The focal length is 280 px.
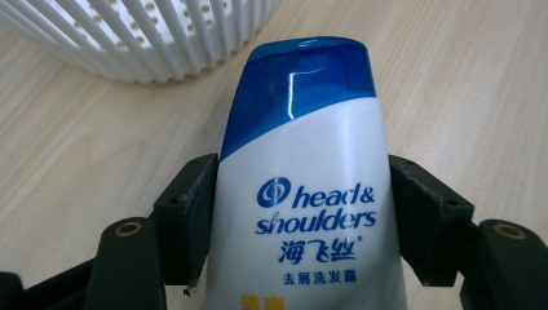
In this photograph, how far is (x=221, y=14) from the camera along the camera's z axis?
0.10 metres

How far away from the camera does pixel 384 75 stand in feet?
0.44

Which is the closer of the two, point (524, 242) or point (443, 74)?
point (524, 242)

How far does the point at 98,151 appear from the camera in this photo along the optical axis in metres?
0.12

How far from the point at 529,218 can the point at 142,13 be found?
16.8 centimetres

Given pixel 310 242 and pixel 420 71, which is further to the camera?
pixel 420 71

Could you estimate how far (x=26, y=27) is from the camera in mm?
90

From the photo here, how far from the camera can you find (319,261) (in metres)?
0.07

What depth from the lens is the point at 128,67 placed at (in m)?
0.11

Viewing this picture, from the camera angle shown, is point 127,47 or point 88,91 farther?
point 88,91

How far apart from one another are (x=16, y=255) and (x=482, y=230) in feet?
0.52

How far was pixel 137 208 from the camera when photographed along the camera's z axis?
0.12 m

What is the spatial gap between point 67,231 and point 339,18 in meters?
0.15

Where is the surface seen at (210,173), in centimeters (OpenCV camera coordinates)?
(-1.9, 0.5, 8.3)

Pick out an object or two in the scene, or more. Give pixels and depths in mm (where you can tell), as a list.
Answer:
- shampoo bottle [304, 187]
- basket [142, 39]: 92 mm

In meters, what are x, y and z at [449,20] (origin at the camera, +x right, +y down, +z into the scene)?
(0.088, -0.068, 0.141)

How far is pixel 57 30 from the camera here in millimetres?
87

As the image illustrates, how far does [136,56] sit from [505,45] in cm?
17.0
